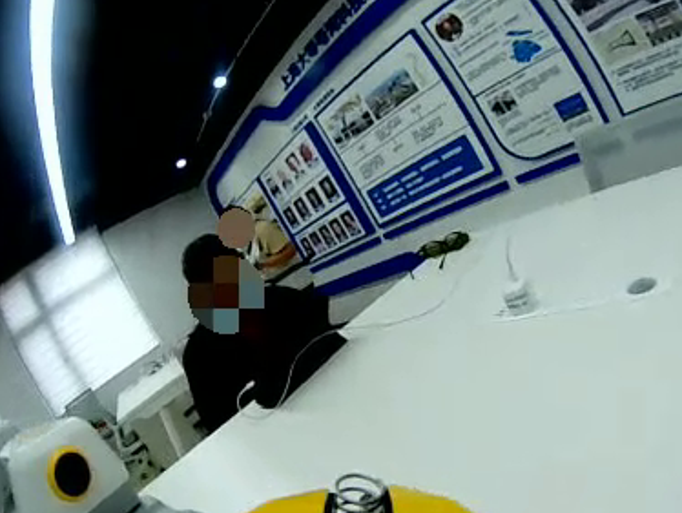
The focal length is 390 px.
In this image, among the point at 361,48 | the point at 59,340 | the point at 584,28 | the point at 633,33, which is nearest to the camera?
the point at 633,33

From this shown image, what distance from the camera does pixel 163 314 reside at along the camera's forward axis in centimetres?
427.3

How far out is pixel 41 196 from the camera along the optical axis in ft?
10.03

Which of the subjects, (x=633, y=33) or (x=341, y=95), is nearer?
(x=633, y=33)

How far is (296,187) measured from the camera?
3626mm

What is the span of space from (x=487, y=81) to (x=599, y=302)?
1982 mm

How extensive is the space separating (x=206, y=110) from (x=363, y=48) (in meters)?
2.10

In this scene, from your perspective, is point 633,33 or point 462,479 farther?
point 633,33

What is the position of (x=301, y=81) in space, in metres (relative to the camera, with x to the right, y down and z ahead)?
(-0.332, -1.457, 2.936)

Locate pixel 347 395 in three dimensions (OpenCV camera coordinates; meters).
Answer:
(0.008, 0.206, 0.544)

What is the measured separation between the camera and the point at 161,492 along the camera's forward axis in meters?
0.53

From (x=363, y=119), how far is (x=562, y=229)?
7.347 ft

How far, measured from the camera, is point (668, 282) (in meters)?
0.32

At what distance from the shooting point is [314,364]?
2.453 feet

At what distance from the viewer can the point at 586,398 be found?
25.6 centimetres

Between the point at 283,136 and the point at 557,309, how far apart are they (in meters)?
3.29

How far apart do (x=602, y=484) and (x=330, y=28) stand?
9.754 feet

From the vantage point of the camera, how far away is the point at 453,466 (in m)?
0.28

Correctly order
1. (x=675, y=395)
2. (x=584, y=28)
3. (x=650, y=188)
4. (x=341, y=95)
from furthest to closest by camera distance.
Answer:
1. (x=341, y=95)
2. (x=584, y=28)
3. (x=650, y=188)
4. (x=675, y=395)

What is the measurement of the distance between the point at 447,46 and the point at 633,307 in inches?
85.40

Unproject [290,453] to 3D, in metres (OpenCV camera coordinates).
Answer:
(-0.069, 0.256, 0.453)

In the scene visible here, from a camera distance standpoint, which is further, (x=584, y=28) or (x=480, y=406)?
(x=584, y=28)

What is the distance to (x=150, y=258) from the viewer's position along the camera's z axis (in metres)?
4.39
